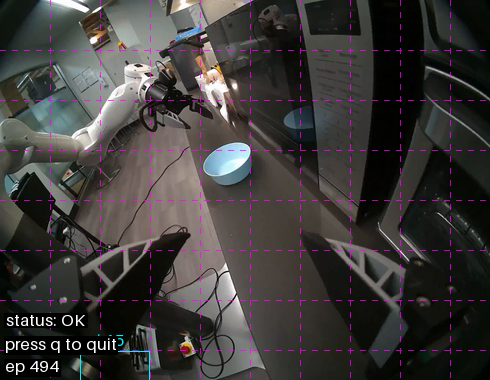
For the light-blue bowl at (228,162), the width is 5 inches.
